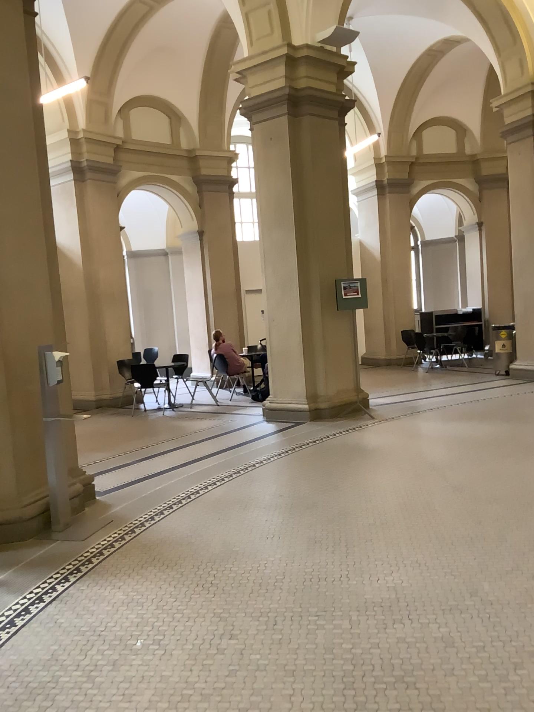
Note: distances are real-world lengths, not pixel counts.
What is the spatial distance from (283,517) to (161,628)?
1508mm

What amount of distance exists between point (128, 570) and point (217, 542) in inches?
23.6

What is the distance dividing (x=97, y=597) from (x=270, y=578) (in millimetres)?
926

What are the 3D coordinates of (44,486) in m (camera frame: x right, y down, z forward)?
(-1.62, 0.96, 4.28)

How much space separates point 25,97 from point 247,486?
11.4ft

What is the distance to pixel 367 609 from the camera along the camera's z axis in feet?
9.31

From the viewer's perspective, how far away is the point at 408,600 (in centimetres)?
289

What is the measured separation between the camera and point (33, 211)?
14.4 ft

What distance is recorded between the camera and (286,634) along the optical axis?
2680 millimetres

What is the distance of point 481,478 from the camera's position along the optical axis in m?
4.66

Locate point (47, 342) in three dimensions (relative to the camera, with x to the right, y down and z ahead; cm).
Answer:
(-165, -9, 443)

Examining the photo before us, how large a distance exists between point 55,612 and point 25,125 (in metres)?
3.36

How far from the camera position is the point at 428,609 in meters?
2.80

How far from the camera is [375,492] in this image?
452 centimetres

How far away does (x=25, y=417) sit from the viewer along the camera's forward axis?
168 inches

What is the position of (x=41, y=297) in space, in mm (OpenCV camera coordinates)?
(-1701, -423, 4449)

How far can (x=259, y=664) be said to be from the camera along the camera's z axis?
2.47 m
